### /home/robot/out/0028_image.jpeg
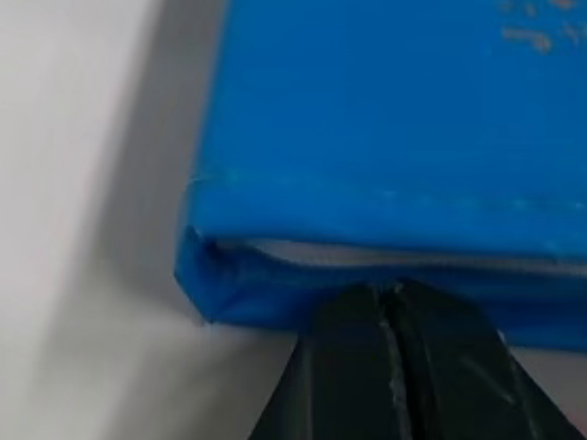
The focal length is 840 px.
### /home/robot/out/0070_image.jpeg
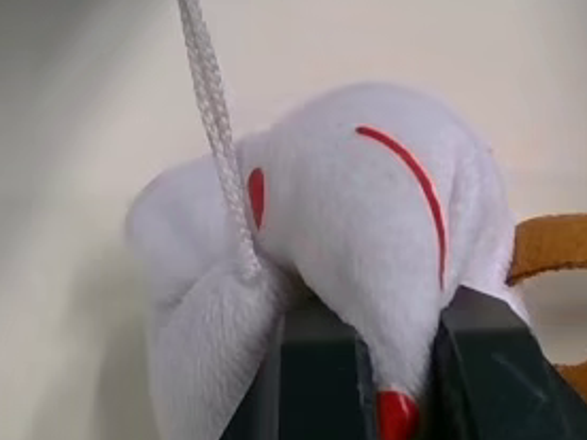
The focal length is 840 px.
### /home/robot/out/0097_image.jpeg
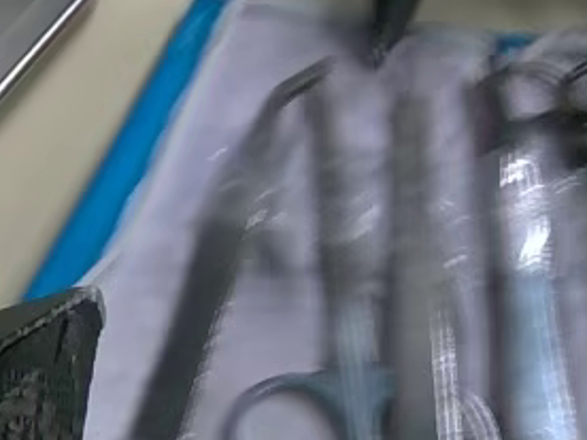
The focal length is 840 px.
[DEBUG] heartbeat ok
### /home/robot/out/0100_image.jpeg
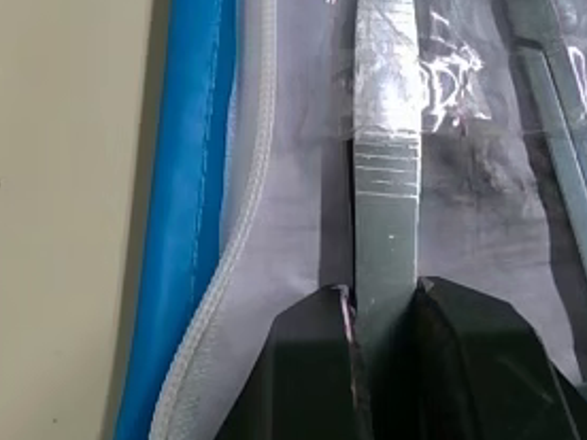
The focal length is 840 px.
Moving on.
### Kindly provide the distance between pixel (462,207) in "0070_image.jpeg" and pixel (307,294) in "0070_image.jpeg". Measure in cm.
roughly 2.0 cm

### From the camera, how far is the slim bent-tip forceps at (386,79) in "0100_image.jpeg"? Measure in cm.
roughly 11.3 cm

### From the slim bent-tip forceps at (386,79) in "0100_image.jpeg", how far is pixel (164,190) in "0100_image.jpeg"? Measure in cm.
roughly 3.3 cm

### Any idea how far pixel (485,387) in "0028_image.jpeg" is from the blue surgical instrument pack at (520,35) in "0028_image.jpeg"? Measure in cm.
roughly 6.0 cm

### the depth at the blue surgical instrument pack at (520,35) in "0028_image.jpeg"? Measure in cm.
roughly 11.2 cm

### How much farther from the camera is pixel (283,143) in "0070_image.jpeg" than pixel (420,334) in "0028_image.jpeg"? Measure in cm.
2.5 cm

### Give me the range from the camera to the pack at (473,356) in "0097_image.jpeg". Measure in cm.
roughly 16.3 cm

